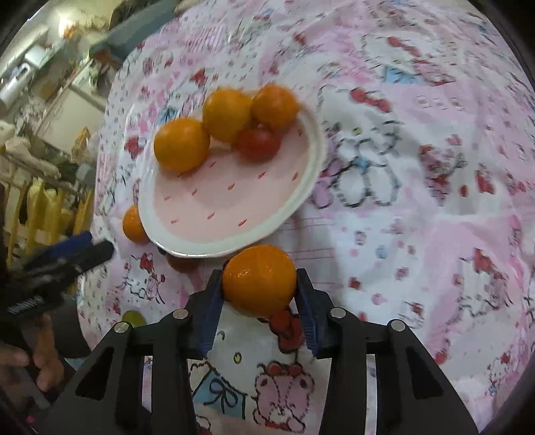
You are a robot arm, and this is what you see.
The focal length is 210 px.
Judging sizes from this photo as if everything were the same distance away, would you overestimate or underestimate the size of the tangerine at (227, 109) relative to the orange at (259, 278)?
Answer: underestimate
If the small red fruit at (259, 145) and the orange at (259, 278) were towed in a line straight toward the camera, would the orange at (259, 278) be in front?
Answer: yes
